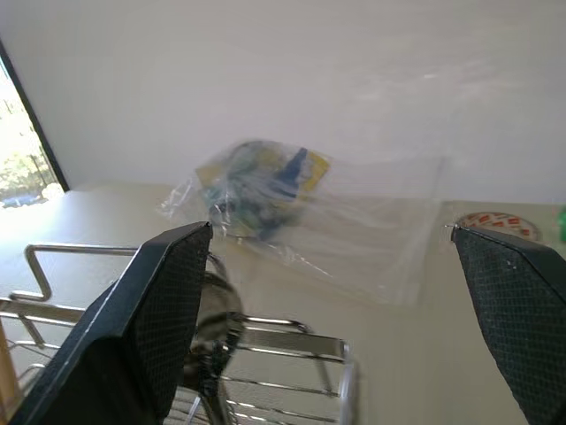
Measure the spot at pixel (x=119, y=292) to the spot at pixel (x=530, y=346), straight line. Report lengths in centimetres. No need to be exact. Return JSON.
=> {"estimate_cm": 8}
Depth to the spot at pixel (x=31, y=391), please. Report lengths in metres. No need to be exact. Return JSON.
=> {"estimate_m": 0.05}
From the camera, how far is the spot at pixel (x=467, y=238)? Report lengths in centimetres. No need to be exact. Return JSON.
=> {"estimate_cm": 10}
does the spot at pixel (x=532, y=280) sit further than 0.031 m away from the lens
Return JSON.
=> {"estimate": true}
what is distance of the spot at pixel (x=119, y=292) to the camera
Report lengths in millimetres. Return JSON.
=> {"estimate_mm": 63}
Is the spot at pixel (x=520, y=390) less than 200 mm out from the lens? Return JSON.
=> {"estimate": true}
